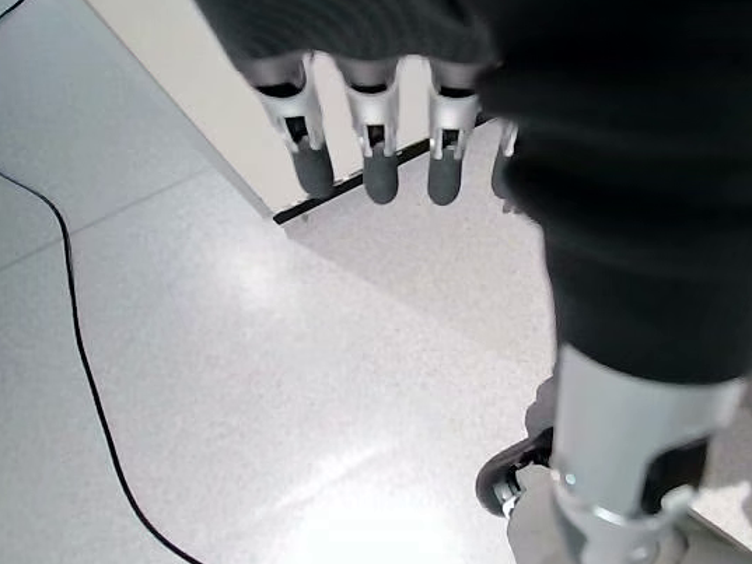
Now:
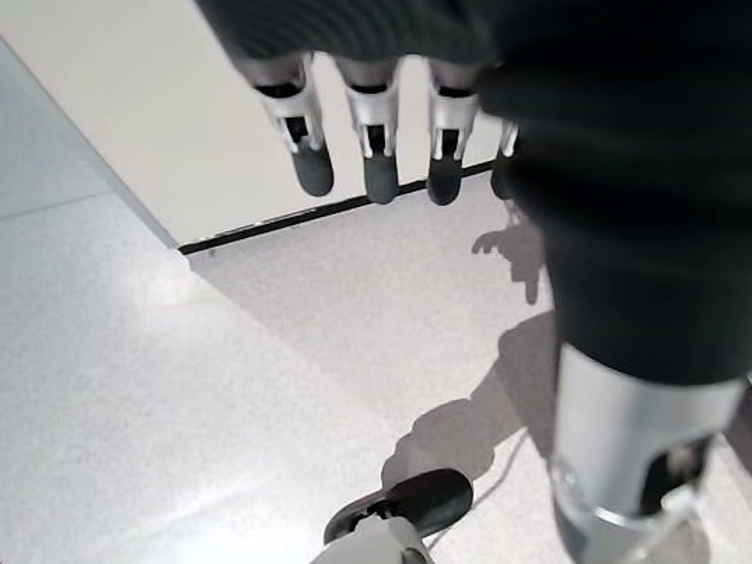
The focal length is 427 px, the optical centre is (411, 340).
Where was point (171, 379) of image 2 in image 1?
[293, 350]
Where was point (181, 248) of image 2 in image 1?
[275, 217]
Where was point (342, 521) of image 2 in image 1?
[495, 472]
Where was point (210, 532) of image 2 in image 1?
[359, 494]
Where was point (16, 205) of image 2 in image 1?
[114, 201]
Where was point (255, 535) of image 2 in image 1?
[404, 493]
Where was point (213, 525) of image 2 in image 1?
[361, 487]
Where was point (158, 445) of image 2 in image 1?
[293, 415]
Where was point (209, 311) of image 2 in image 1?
[315, 277]
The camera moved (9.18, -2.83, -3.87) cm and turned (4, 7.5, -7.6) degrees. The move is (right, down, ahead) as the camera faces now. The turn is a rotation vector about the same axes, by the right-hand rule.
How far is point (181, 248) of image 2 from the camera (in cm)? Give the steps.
Same point in image 1: (275, 217)
Lens distortion: small
Corrected for the turn = (275, 217) rotated by (-4, -7.5, 7.6) degrees = (230, 222)
Parallax in x = 230 - 181 = 49 px
Pixels from centre = 230 - 411 = -181 px
Depth = (focal length * move right - pixels from centre * move ahead) / parallax = (427 * 9.18 - (-181) * (-3.87)) / 49 = (3919.86 - 700.47) / 49 = 3219.39 / 49 = 65.7 cm
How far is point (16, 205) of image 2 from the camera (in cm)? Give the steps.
Same point in image 1: (114, 201)
Lens distortion: small
Corrected for the turn = (114, 201) rotated by (-4, -7.5, 7.6) degrees = (53, 176)
Parallax in x = 53 - 16 = 37 px
Pixels from centre = 53 - 411 = -358 px
Depth = (focal length * move right - pixels from centre * move ahead) / parallax = (427 * 9.18 - (-358) * (-3.87)) / 37 = (3919.86 - 1385.46) / 37 = 2534.4 / 37 = 68.5 cm
